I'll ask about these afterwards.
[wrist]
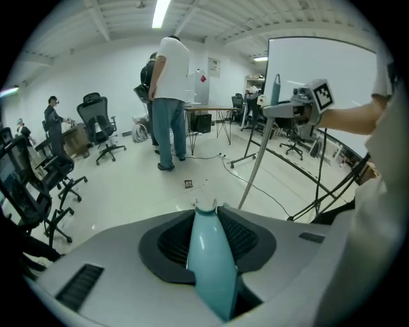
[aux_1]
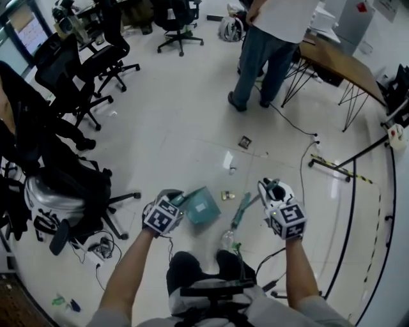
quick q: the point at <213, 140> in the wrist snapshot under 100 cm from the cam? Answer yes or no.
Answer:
No
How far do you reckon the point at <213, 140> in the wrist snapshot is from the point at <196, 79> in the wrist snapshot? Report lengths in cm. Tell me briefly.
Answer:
About 161 cm, straight-line.
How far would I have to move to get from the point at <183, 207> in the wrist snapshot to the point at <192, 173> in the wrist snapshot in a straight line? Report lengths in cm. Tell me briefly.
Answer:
Roughly 47 cm in a straight line.
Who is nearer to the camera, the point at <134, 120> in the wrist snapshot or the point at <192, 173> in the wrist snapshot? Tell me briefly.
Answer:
That's the point at <192, 173> in the wrist snapshot.
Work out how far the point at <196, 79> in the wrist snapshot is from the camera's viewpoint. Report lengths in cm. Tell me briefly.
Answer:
Its depth is about 197 cm.
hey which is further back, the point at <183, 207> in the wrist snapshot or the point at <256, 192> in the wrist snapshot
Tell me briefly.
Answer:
The point at <256, 192> in the wrist snapshot is further.
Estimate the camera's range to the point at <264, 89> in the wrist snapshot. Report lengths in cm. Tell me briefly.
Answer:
The depth is 84 cm.
